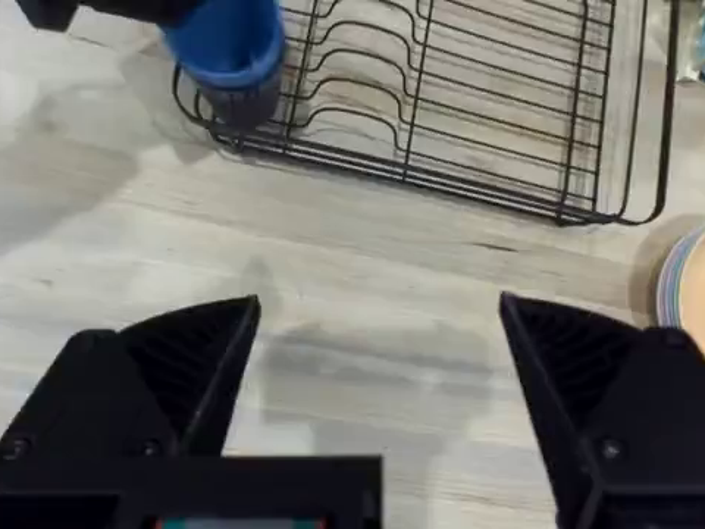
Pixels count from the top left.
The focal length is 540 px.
Let me know whether the rack at (456,103) is farther from the camera than 270 millimeters. Answer 'absent' if you can't see it.
Yes.
Checking: how far is the spot at (35,344) from my camera right now?
439 millimeters.
Locate any cup with one point. Answer 'absent' if you can't see it.
(229,52)
